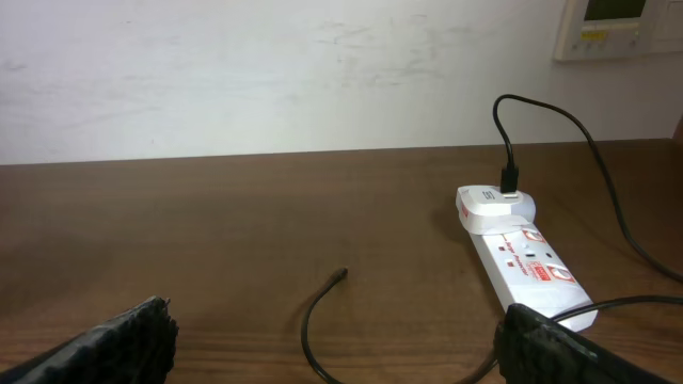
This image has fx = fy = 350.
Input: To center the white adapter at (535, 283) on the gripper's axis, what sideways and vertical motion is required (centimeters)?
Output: right by 16.7 and down by 12.2
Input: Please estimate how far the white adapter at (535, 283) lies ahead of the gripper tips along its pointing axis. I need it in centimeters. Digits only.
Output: 16.4
